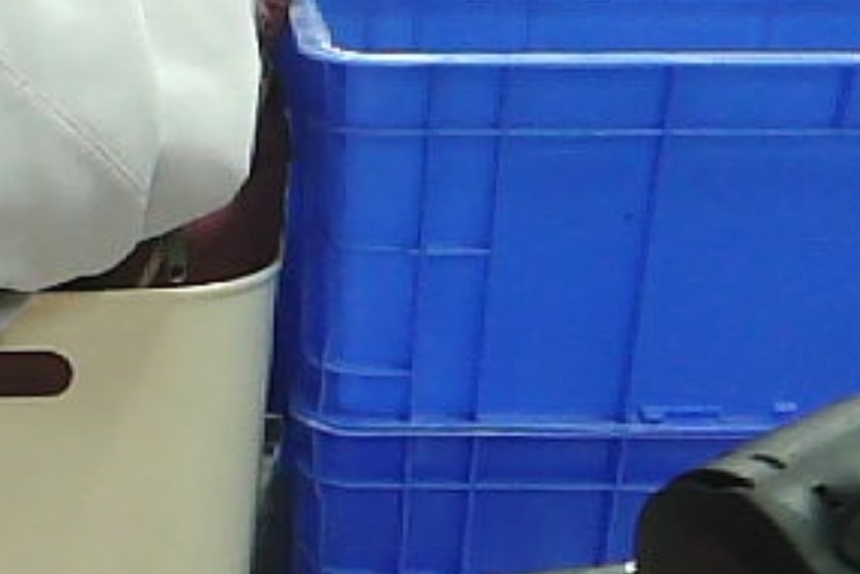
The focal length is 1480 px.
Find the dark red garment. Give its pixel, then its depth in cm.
(242, 244), 63.8 cm
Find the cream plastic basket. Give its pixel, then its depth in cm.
(43, 518), 64.9 cm
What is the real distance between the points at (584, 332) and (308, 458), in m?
0.14
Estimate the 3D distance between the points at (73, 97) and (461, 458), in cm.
24.8
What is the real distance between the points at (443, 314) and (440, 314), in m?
0.001
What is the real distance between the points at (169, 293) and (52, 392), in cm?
6.6
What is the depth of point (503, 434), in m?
0.64
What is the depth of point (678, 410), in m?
0.64
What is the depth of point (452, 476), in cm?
66.0
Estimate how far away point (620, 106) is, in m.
0.59
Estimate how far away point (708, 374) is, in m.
0.64
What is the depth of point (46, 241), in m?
0.52
